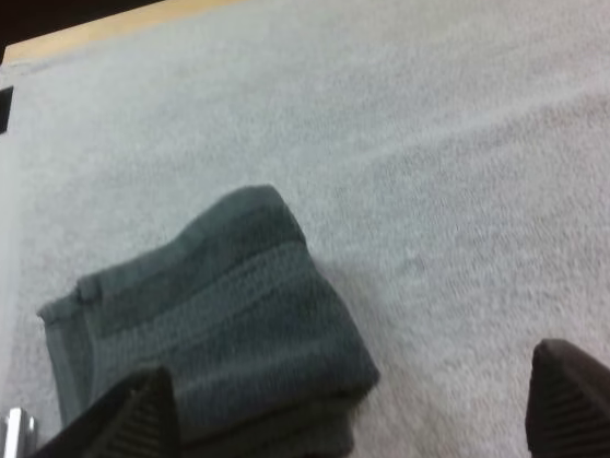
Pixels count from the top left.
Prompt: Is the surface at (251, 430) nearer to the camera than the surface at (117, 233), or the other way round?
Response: That would be the surface at (251, 430).

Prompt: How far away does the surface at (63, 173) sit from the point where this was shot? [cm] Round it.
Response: I'd estimate 52 cm.

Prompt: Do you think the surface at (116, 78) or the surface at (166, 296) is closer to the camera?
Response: The surface at (166, 296) is nearer the lens.

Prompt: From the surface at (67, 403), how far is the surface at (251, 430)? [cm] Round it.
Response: My estimate is 11 cm.

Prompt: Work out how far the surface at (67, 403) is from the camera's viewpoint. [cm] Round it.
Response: Looks like 35 cm.

